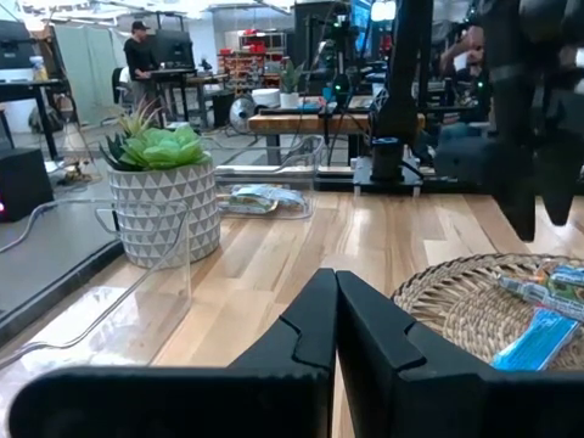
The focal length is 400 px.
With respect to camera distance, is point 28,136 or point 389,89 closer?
point 389,89

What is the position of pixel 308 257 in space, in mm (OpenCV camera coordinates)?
(22, 50, 518)

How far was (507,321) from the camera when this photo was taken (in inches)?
14.20

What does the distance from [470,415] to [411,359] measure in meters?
0.021

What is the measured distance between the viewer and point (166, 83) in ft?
16.823

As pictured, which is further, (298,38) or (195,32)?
(195,32)

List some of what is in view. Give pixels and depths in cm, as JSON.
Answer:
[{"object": "person", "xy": [141, 55], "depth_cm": 488.3}]

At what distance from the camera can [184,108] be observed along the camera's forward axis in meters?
5.322

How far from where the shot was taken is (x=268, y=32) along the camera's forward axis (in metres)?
4.883

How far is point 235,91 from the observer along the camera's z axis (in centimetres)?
529.9

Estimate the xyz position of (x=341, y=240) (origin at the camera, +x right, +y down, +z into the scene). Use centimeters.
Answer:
(7.1, 3.0, 56.1)

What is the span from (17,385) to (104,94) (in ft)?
17.582

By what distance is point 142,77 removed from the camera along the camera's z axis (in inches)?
195.98

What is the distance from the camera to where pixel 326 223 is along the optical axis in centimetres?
62.2

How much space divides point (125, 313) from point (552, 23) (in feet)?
1.487

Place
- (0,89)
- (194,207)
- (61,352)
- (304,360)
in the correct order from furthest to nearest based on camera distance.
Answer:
(0,89), (194,207), (61,352), (304,360)

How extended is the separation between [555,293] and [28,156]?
399.7 centimetres

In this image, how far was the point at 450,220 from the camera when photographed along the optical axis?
0.606 metres
